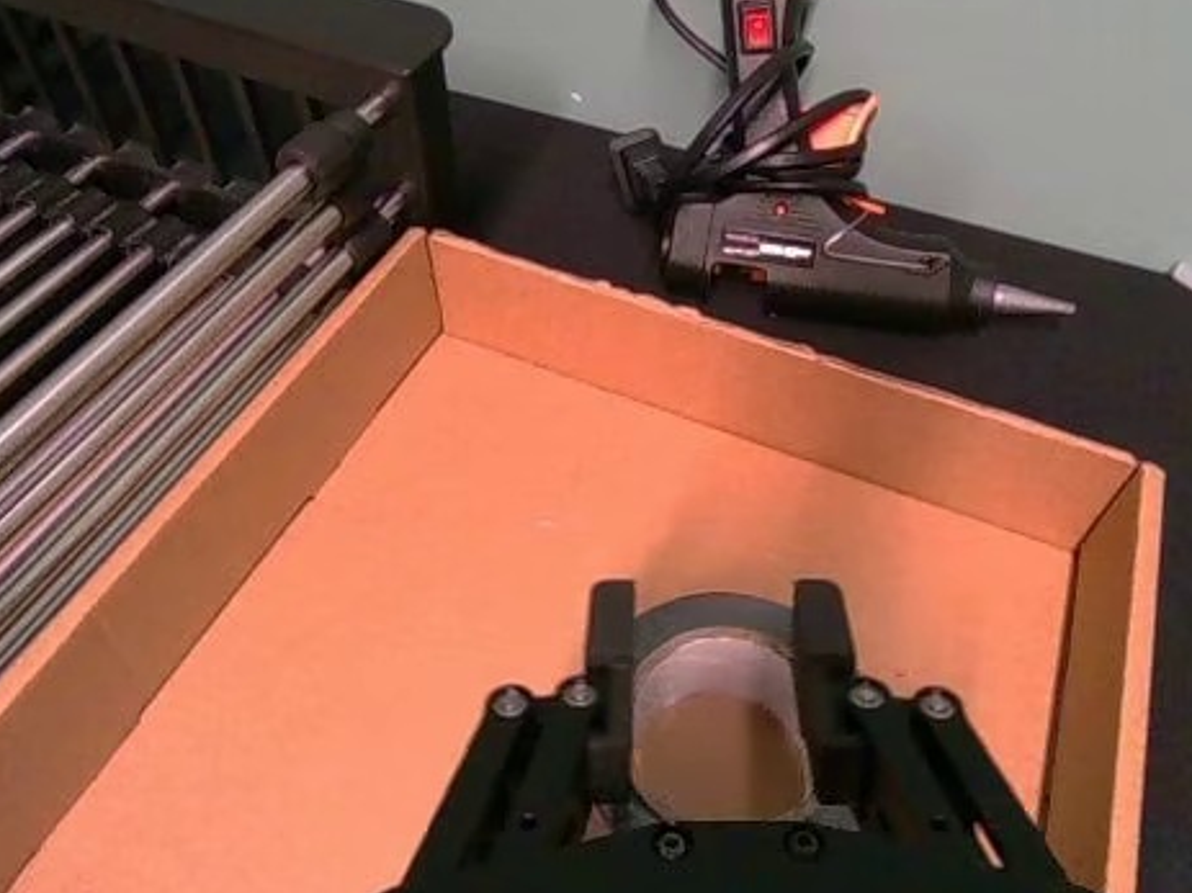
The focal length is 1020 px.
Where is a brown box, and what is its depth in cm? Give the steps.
Location: (238, 727)
Edge pixels: (99, 573), (1154, 573)
Size in pixels = 1154 - 99 = 1055 px
Real size ~ 21.6 cm
Depth = focal length * real size / size in pixels = 1020 * 21.6 / 1055 = 20.9 cm
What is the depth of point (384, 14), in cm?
27.4
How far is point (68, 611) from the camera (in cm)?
19.6
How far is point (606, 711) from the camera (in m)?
0.154
